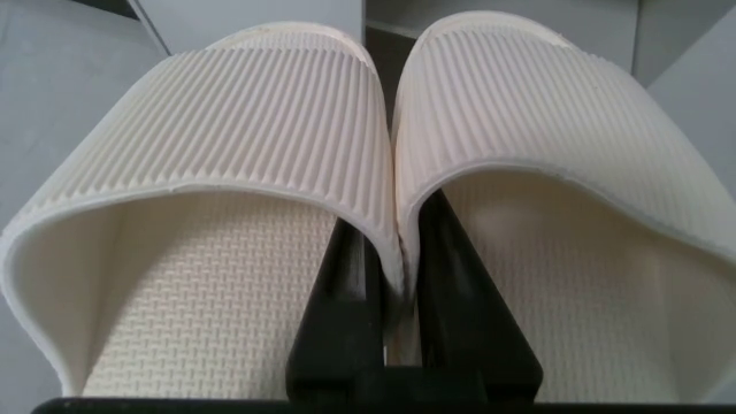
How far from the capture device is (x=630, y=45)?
0.403 metres

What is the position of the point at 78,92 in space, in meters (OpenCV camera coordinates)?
(-0.646, -0.252, 0.834)

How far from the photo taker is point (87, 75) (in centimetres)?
84.8

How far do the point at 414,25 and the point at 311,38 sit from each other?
0.996 feet

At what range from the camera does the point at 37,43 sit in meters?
0.880

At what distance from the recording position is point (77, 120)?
0.811 m

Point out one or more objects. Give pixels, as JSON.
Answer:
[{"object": "white slippers", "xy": [380, 150]}]

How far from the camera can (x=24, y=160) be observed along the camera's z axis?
783 mm

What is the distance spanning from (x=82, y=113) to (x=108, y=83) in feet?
0.287

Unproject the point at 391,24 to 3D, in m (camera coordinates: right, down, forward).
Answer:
(0.028, -0.205, 0.426)

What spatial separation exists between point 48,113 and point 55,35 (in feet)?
0.709

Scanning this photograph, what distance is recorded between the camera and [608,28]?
414 mm

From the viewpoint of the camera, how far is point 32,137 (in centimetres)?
80.1

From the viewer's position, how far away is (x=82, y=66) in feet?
2.808
